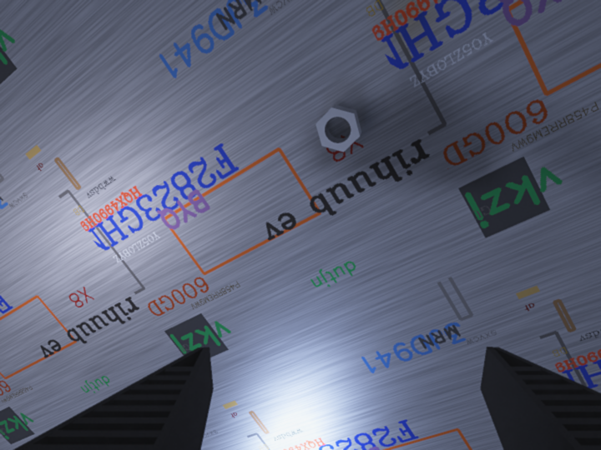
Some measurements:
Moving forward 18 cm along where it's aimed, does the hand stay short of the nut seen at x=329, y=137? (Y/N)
N

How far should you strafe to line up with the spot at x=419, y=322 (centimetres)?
4.3 cm to the right

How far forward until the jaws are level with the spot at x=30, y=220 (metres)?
0.127 m

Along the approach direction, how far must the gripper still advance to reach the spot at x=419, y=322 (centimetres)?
9.0 cm

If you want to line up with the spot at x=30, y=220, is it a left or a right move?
left

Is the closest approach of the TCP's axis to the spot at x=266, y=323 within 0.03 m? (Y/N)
N

